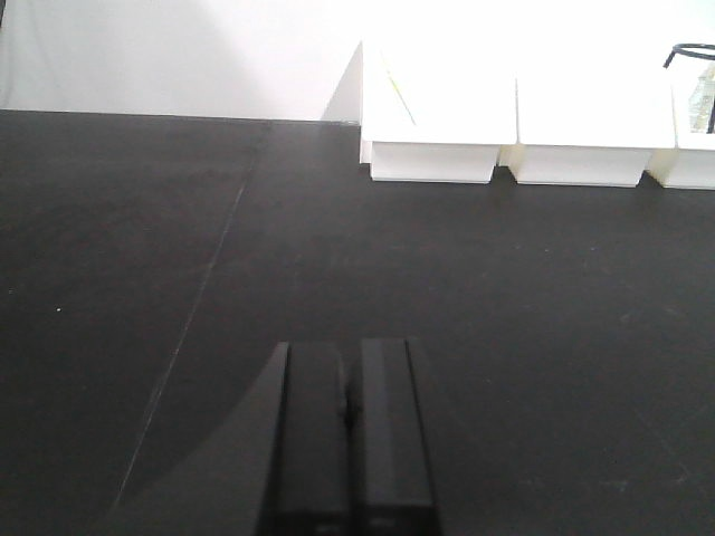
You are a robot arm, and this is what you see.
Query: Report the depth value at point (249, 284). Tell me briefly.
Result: Point (249, 284) lies at roughly 42.5 centimeters from the camera.
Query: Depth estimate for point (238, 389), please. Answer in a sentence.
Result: From where the picture was taken, point (238, 389) is about 33.0 centimeters away.
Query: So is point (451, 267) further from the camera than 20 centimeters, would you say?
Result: Yes.
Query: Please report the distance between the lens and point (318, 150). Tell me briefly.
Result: Judging by eye, point (318, 150) is 66.9 centimeters from the camera.
